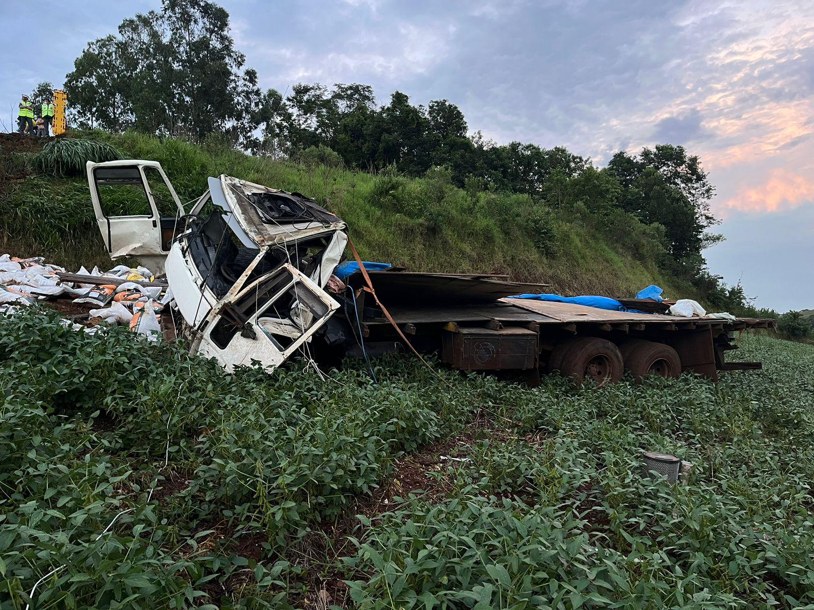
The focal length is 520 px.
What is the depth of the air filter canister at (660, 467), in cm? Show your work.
Edges: (644, 461), (680, 461)
Real size: about 25.8 cm
Apparent size = 680 - 644 = 36 px
Distance from the camera = focal length * real size / apparent size = 520 * 25.8 / 36 = 372.7 cm
